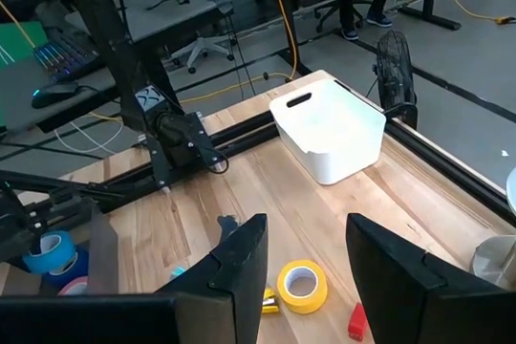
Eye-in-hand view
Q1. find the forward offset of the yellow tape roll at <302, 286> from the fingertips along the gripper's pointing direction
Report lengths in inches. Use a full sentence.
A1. Counting only the direction the gripper points, the yellow tape roll at <302, 286> is ahead of the jaw tips by 8.8 in.

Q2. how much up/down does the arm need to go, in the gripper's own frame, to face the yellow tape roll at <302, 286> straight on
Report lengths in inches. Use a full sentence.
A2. To bring the jaws onto the yellow tape roll at <302, 286> vertically in the wrist view, the gripper should travel 8.7 in down.

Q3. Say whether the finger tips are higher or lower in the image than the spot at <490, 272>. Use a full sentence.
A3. The finger tips are higher in the image.

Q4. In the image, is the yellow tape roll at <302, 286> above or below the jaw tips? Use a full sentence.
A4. The yellow tape roll at <302, 286> appears below the jaw tips in the image.

